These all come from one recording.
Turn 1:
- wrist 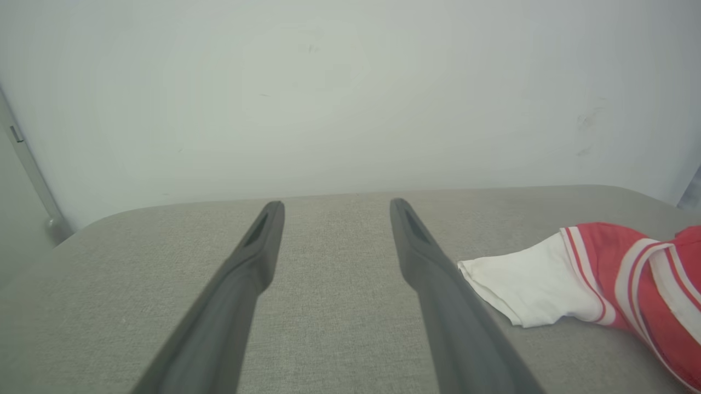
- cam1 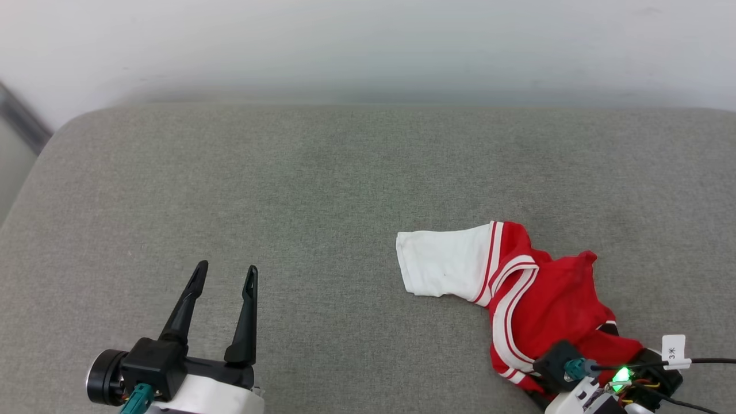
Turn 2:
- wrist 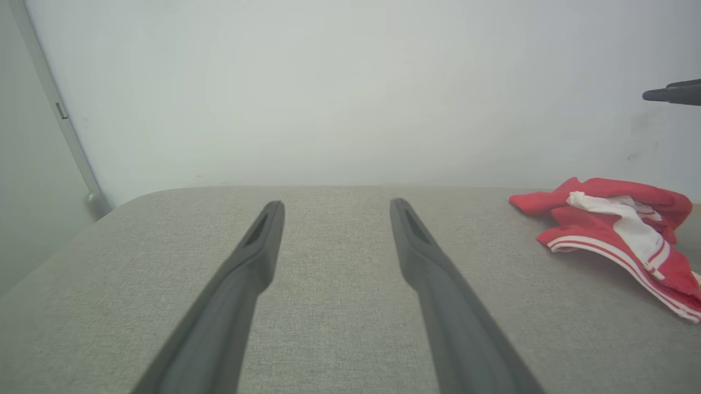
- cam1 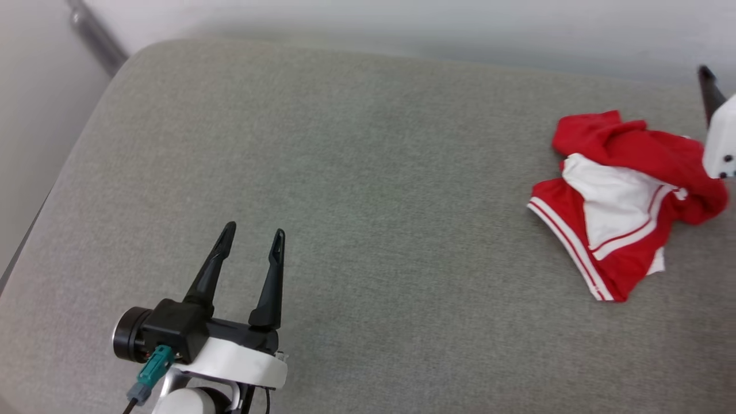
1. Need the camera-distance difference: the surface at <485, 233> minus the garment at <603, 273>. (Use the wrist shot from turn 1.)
5.1 inches
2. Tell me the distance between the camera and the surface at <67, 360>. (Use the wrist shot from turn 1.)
8.2 inches
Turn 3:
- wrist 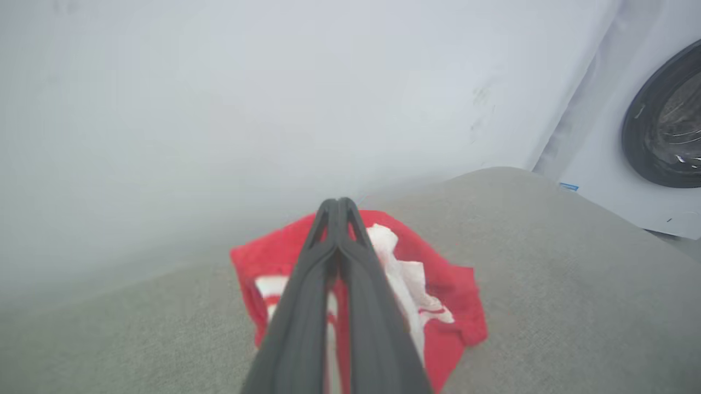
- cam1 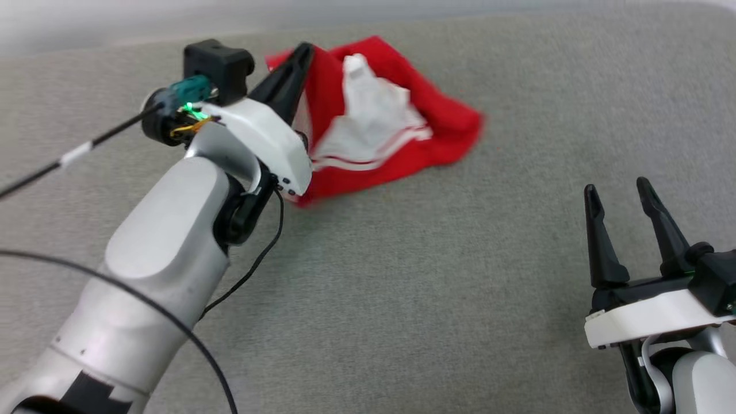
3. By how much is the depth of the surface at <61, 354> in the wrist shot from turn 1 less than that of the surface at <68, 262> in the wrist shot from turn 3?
6.3 inches
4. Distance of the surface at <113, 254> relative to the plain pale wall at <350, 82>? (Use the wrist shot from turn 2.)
19.2 inches
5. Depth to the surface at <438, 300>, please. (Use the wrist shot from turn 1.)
2.6 inches
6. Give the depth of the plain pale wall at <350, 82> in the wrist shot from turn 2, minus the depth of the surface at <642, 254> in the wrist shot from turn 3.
7.5 inches
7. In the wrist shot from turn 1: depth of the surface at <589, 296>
9.5 inches
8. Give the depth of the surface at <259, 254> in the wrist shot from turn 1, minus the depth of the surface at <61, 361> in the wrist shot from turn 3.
-4.7 inches
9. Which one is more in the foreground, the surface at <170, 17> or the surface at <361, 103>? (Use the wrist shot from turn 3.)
the surface at <170, 17>
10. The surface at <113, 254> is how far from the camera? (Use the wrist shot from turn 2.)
12.1 inches
